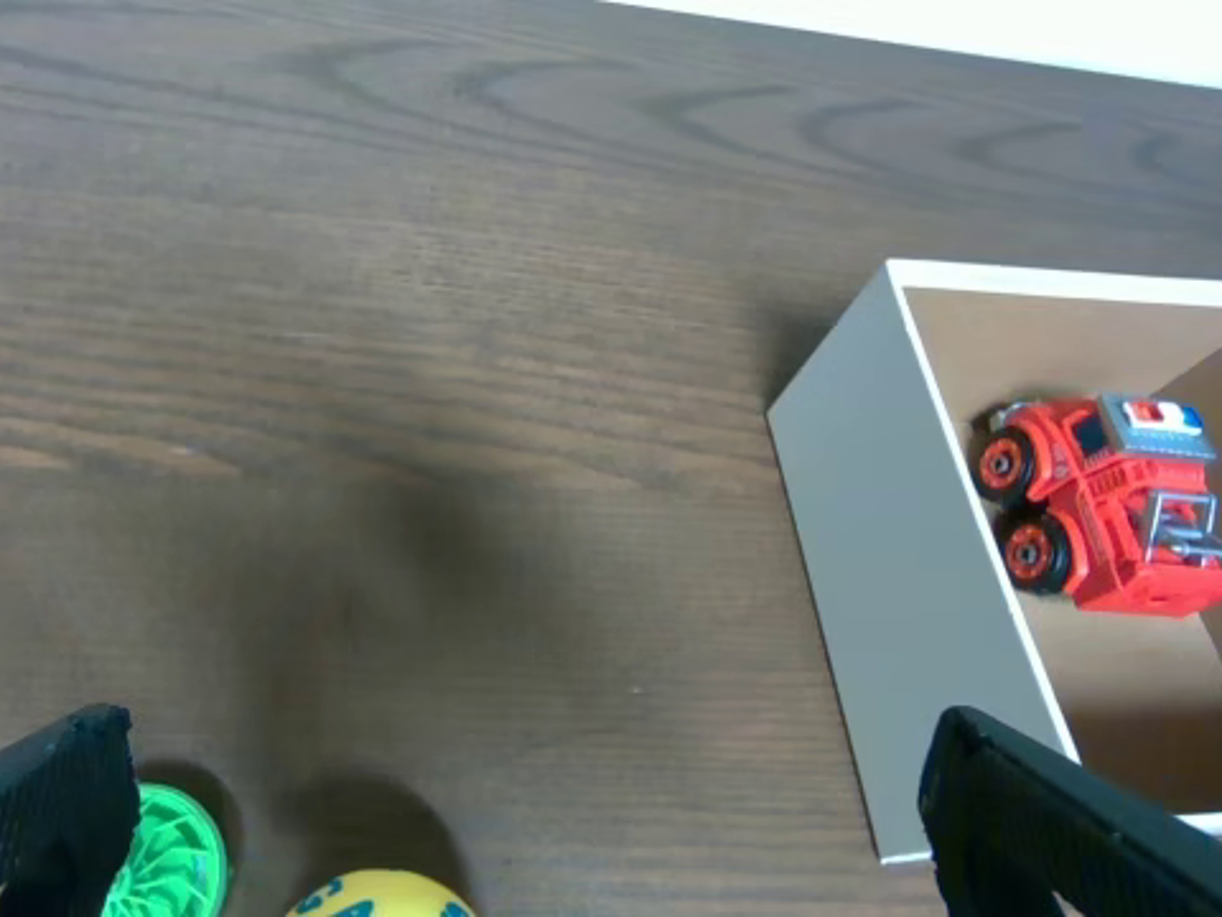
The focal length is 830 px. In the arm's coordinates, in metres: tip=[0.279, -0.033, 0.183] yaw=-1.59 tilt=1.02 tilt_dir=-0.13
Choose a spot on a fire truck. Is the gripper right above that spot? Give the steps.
Fire truck: at (1090, 462)
Where the gripper would land: (412, 873)
Error right in the picture ~ 0.252 m
Error up in the picture ~ 0.149 m
Picture right, in the arm's axes = (cos(yaw), sin(yaw)) = (cos(-1.59), sin(-1.59)) = (-0.019, -1.000)
Picture up, in the arm's axes = (-sin(yaw), cos(yaw)) = (1.000, -0.019)
Move = error right * picture right + error up * picture up = 0.252 * (-0.019, -1.000) + 0.149 * (1.000, -0.019) = (0.144, -0.255) m
Goal = tip + move = (0.279, -0.033) + (0.144, -0.255) = (0.423, -0.288) m
Length of the move = sqrt(0.144**2 + (-0.255)**2) = 0.293 m
Lined up (within 0.02 m)? 0.293 >= 0.02, so no
